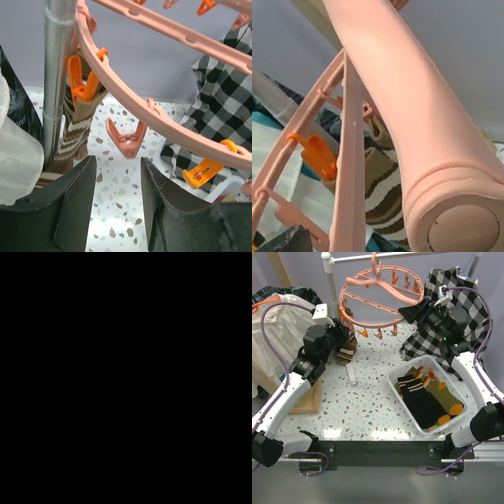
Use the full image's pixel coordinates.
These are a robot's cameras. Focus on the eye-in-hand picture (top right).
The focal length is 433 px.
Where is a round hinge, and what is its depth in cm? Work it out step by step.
Location: (467, 229)
Edge pixels: (428, 233), (497, 233)
Apparent span = 497 - 428 = 69 px
True span: about 1.6 cm
Depth = focal length * true span / apparent span = 433 * 1.6 / 69 = 10.0 cm
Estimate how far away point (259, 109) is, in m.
0.461
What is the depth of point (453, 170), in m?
0.105
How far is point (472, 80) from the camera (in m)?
0.706
